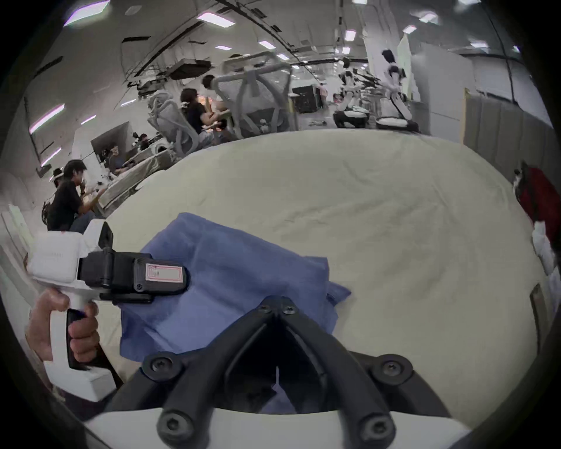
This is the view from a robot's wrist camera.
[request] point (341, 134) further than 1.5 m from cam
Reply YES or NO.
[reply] NO.
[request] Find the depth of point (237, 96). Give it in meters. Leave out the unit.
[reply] 0.842
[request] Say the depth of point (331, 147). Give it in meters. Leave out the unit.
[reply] 0.519
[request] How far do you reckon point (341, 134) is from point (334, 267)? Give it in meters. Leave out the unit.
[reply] 0.702
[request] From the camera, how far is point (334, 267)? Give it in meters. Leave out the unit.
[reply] 0.188
